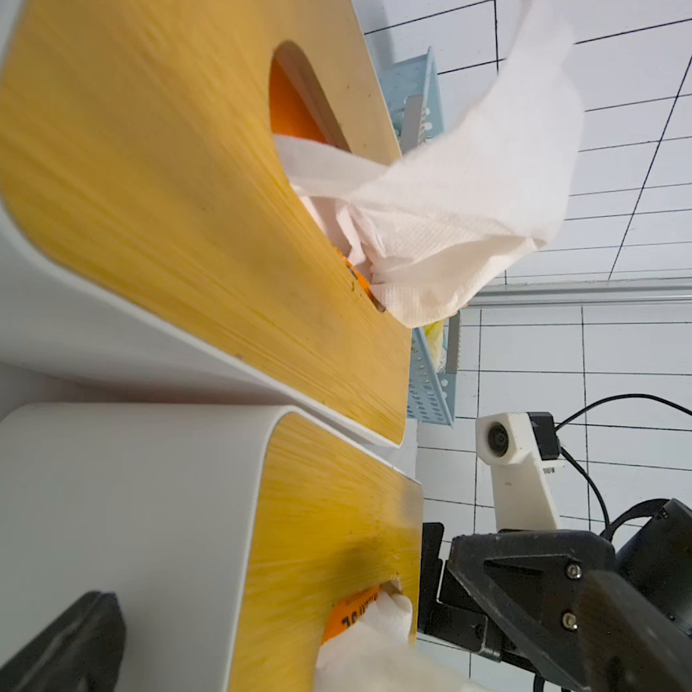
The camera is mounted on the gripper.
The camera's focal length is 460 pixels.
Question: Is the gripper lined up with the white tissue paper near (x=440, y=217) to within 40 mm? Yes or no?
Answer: No.

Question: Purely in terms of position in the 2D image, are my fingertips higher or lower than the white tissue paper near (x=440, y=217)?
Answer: Lower.

